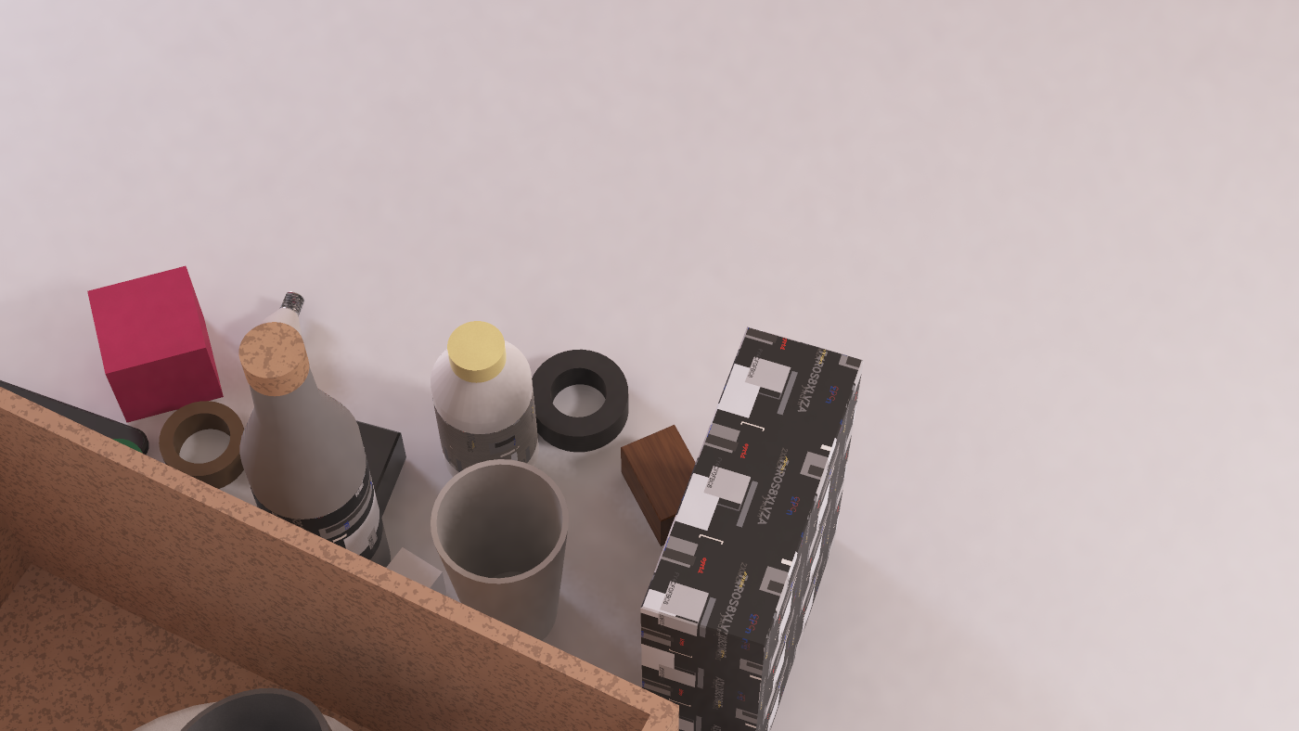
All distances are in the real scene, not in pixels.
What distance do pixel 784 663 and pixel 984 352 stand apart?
0.845 feet

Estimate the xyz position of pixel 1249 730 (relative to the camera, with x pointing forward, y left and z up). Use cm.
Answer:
(115.4, -31.7, -19.3)

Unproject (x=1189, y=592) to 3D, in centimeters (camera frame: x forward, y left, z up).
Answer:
(119.4, -29.5, -12.4)

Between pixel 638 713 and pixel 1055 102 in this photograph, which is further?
pixel 1055 102

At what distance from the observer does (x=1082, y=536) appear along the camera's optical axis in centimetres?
121.1

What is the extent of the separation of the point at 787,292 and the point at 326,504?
0.34 meters

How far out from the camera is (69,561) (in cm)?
116.2

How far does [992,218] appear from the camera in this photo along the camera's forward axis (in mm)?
1317

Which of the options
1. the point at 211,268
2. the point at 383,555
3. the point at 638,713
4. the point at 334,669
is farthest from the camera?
the point at 211,268

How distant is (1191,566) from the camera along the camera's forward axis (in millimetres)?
1202

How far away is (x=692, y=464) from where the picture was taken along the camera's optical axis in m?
1.20

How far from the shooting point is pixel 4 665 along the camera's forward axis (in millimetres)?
1172

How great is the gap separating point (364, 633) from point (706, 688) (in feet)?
0.54

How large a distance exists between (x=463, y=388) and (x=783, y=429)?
8.06 inches

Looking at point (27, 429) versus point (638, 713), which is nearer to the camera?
point (638, 713)

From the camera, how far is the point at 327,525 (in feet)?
3.61

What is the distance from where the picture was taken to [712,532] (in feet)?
3.27

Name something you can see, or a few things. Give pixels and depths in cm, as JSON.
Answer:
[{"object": "bottle", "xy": [483, 399], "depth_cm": 114.9}]
